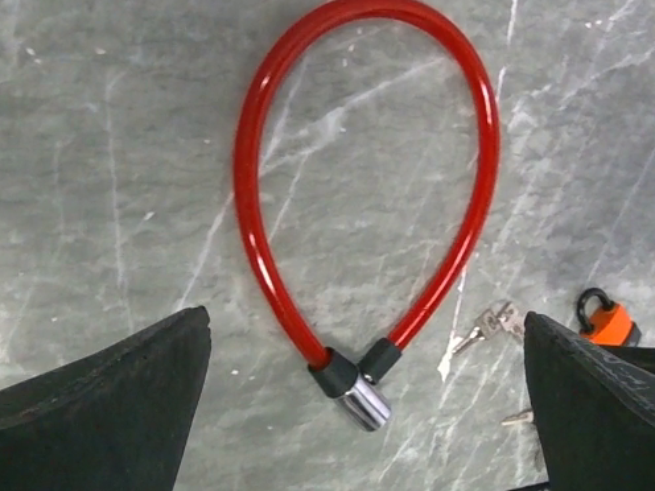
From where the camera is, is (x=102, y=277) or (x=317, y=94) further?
(x=317, y=94)

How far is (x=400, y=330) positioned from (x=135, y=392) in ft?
0.85

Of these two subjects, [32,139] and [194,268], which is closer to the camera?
[32,139]

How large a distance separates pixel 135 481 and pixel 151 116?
20.2 cm

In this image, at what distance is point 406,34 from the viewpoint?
12.71 inches

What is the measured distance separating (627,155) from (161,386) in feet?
1.37

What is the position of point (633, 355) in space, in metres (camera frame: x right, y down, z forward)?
(0.174, 0.063, 0.306)

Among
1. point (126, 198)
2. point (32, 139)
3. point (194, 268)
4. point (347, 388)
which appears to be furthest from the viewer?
point (347, 388)

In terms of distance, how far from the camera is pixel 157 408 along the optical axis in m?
0.12

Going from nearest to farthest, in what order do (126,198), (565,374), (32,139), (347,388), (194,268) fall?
1. (565,374)
2. (32,139)
3. (126,198)
4. (194,268)
5. (347,388)

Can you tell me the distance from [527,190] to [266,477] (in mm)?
254

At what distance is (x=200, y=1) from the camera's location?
27.5 centimetres

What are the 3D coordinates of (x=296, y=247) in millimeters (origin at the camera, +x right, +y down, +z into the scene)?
(-16, 1, 322)

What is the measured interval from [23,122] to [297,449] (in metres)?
0.23

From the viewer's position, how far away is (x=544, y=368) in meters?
0.12

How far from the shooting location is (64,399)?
9.1 cm

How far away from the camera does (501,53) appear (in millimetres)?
353

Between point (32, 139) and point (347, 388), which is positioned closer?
point (32, 139)

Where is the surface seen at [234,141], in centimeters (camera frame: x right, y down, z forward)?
(-4.6, -5.2, 29.5)

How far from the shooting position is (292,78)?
0.987 feet

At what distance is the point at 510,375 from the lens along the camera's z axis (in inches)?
16.52

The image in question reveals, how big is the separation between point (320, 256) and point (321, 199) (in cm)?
3.3

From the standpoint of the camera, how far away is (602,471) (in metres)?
0.09
